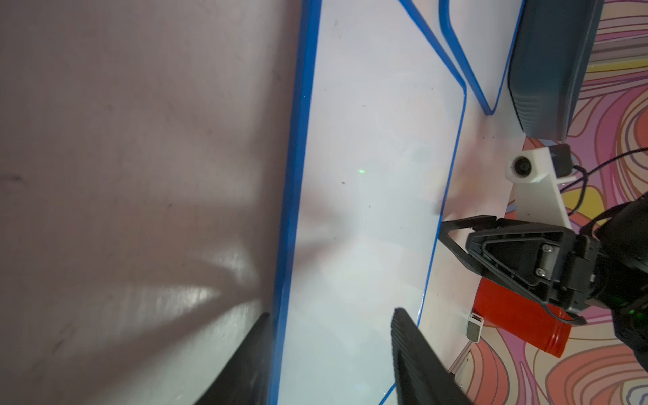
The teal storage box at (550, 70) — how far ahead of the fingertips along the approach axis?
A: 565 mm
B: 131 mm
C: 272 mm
C: 272 mm
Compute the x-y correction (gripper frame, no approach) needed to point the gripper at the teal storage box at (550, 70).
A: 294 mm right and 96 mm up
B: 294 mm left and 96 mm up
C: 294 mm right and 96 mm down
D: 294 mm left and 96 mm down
A: 294 mm right and 96 mm up
